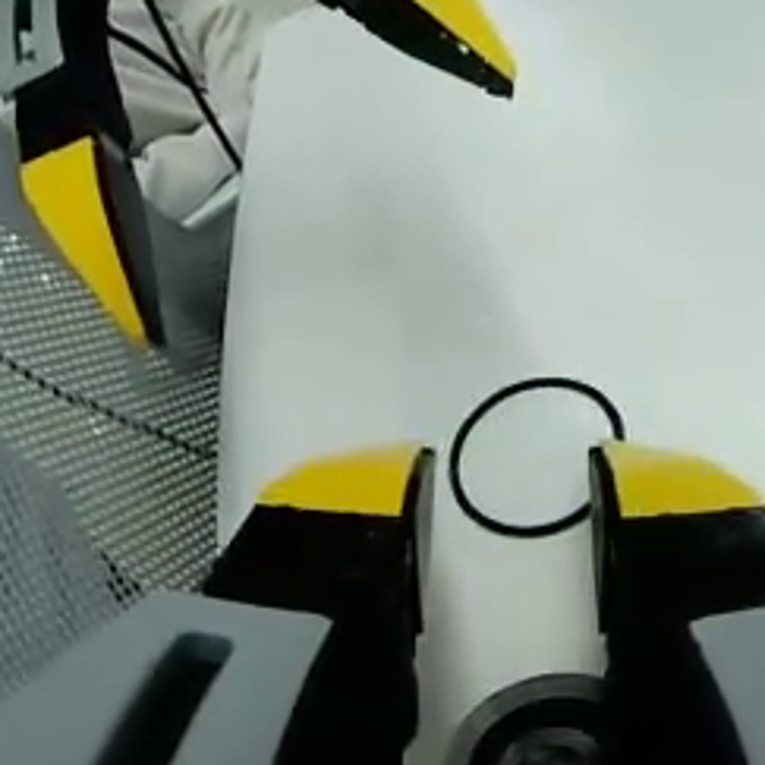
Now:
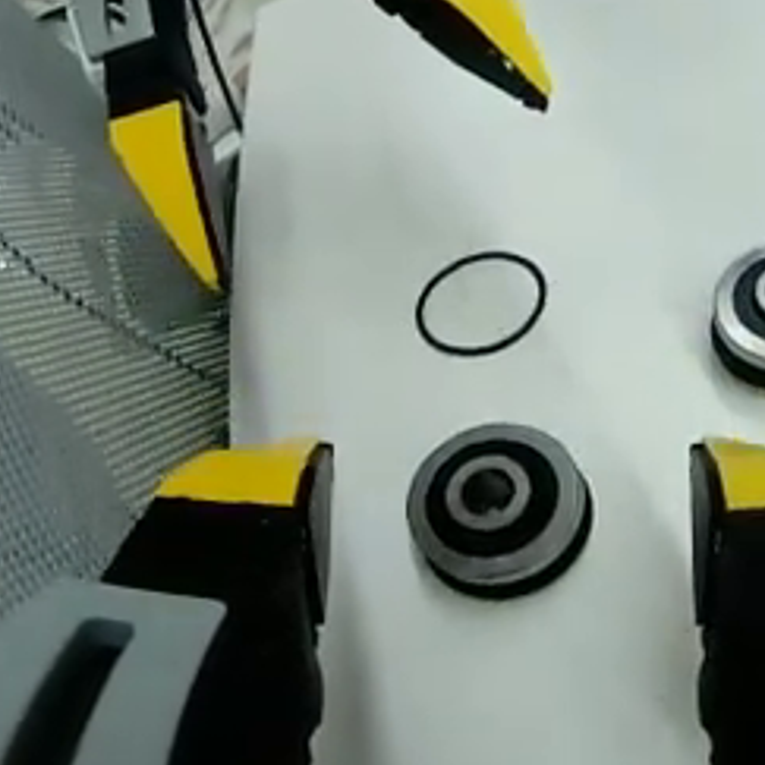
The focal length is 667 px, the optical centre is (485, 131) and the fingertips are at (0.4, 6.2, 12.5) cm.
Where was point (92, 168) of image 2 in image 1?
[23, 227]
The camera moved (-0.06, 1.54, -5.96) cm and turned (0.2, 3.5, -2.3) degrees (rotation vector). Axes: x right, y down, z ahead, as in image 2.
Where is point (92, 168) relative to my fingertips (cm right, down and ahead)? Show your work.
Match in image 1: (23, 227)
Lens distortion: too large to triangulate
Depth ≈ 24.6 cm
Right of the camera ≈ -16.6 cm
Down from the camera ≈ 1.5 cm
Offset = (right, down, depth) - fingertips = (-16.6, 1.5, 24.6) - (0.4, 6.2, 12.5) = (-17.0, -4.7, 12.1) cm
Between the fingers? no
